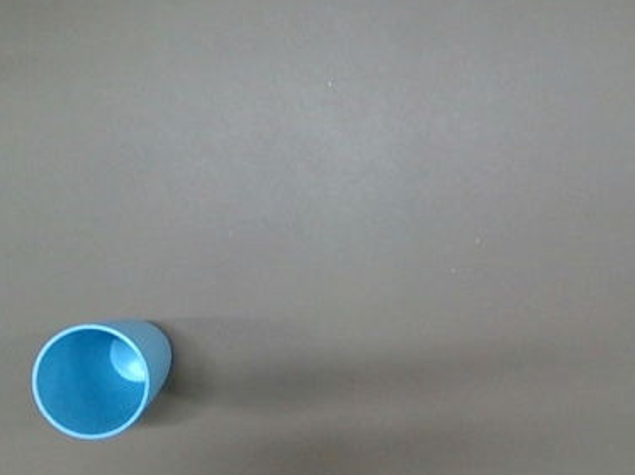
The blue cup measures 9.4 cm across.
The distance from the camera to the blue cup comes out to 51.7 cm.
